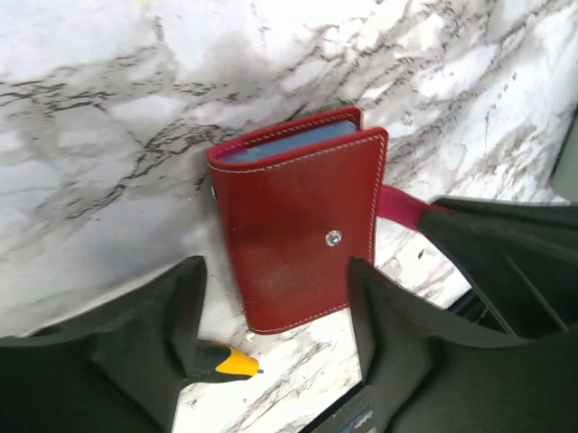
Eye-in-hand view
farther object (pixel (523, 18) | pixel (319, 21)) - pixel (523, 18)
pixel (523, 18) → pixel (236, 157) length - 227 mm
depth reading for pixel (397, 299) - 95 mm
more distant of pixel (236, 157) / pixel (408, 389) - pixel (236, 157)
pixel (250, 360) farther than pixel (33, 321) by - 80 mm
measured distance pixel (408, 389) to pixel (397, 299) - 26 mm
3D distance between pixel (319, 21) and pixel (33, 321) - 160 mm
